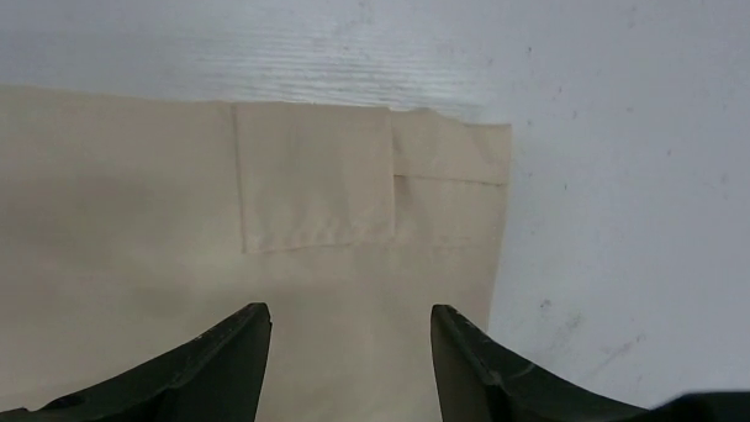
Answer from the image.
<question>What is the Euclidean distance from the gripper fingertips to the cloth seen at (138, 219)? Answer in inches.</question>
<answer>The cloth seen at (138, 219) lies roughly 4.5 in from the fingertips.</answer>
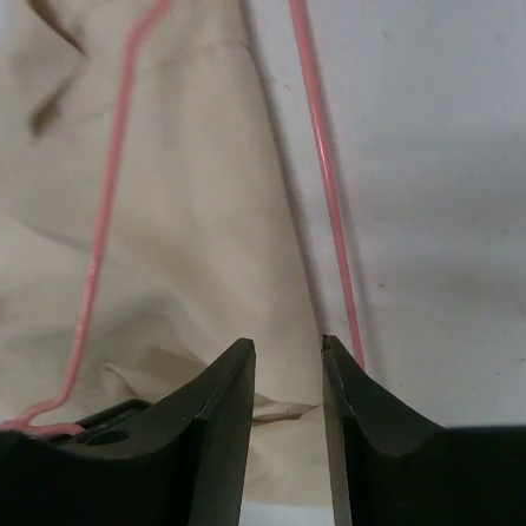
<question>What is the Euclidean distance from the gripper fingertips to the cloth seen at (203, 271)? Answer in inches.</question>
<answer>The cloth seen at (203, 271) lies roughly 2.7 in from the fingertips.</answer>
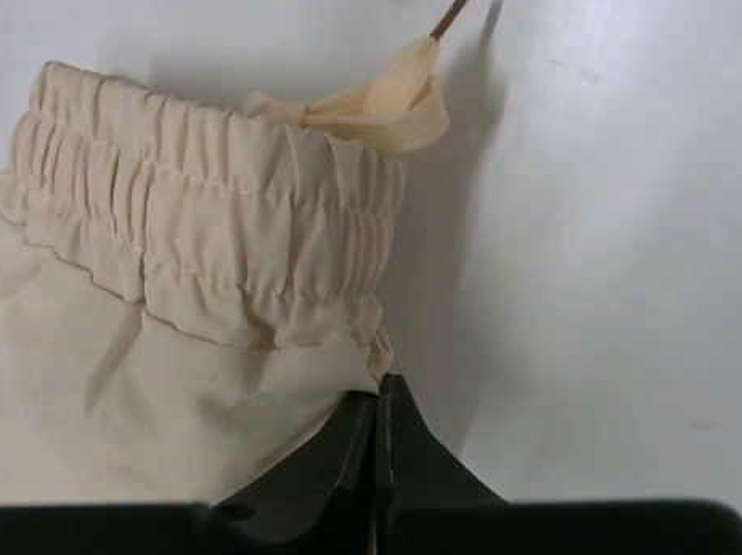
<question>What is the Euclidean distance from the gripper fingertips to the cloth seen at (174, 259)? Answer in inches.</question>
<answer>The cloth seen at (174, 259) lies roughly 2.2 in from the fingertips.</answer>
